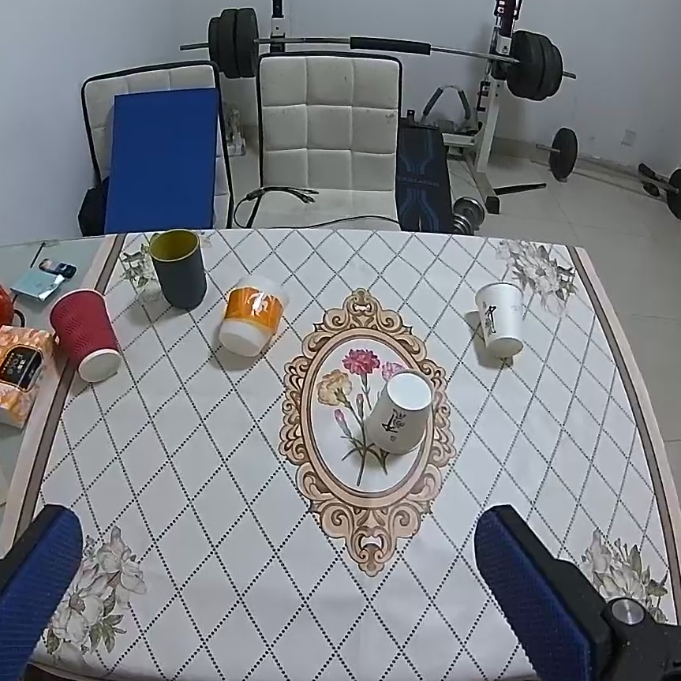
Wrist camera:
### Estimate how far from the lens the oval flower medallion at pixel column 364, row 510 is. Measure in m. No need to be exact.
Estimated at 0.52 meters.

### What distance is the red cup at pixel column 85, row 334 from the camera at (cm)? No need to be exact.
Approximately 61 centimeters.

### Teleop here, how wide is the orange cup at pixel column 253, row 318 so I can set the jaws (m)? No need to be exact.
Somewhere near 0.07 meters.

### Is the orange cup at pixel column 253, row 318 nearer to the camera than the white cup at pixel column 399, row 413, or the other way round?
Looks like the white cup.

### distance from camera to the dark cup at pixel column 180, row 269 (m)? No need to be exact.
Somewhere near 0.65 meters.

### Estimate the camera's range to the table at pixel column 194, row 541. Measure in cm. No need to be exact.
The table at pixel column 194, row 541 sits about 51 centimeters away.

